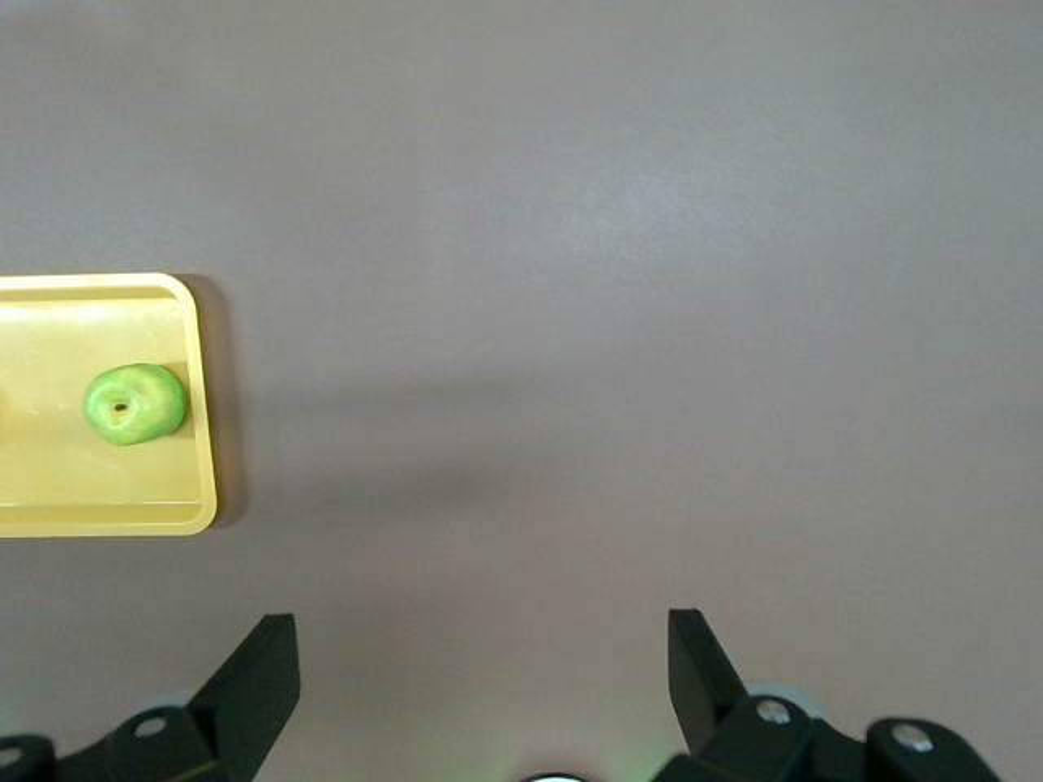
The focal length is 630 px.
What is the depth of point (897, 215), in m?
0.587
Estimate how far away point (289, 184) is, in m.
0.604
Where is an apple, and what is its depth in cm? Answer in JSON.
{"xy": [136, 403], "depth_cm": 57.7}
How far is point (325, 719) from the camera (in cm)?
70.2
